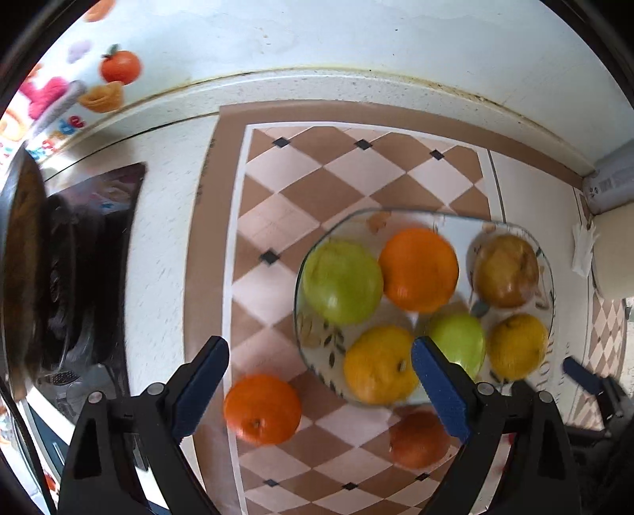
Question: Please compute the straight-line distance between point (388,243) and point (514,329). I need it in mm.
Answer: 135 millimeters

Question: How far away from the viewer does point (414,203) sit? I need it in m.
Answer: 0.217 meters

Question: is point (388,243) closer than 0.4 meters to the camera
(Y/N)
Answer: Y

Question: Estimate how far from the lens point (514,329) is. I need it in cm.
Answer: 15.0 centimeters

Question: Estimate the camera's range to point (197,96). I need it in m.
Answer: 0.201 meters

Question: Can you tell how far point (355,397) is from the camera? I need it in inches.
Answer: 6.7 inches

